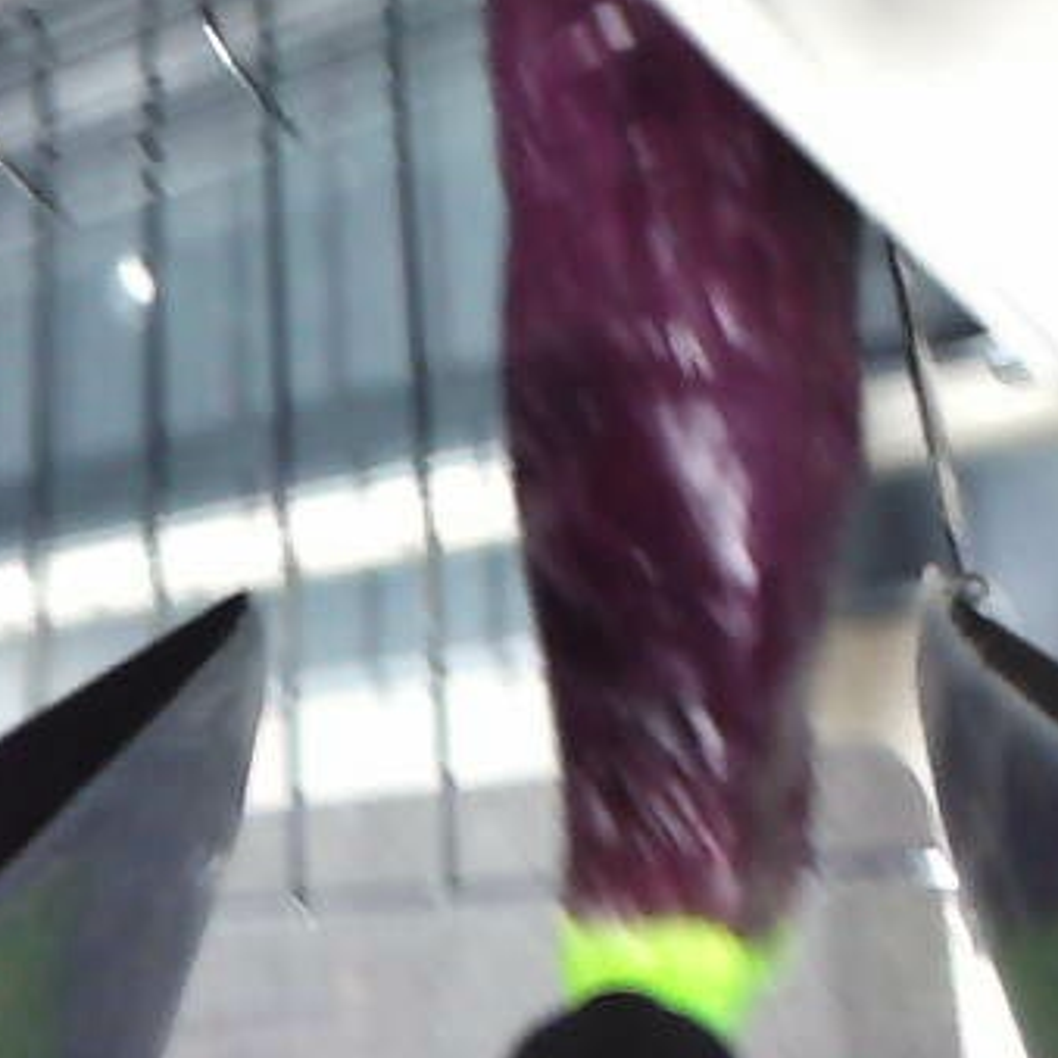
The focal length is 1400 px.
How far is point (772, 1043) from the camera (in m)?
0.23
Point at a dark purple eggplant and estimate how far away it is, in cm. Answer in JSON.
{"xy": [678, 329], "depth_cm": 12.8}
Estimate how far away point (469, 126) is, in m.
0.25
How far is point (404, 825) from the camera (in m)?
0.27
